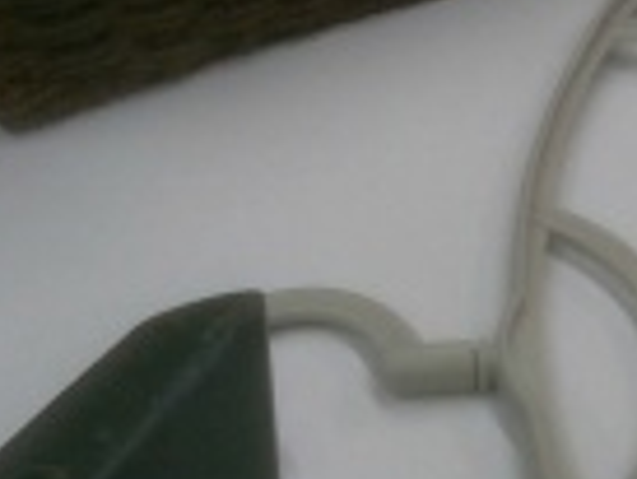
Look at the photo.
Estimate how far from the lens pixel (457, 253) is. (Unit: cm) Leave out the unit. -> 29.7
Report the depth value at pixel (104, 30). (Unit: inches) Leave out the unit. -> 14.3
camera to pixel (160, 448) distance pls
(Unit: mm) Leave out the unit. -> 81
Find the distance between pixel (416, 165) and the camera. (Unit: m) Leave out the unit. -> 0.331
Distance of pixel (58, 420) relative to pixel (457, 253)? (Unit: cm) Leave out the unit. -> 22.4
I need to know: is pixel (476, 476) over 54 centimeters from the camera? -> No.
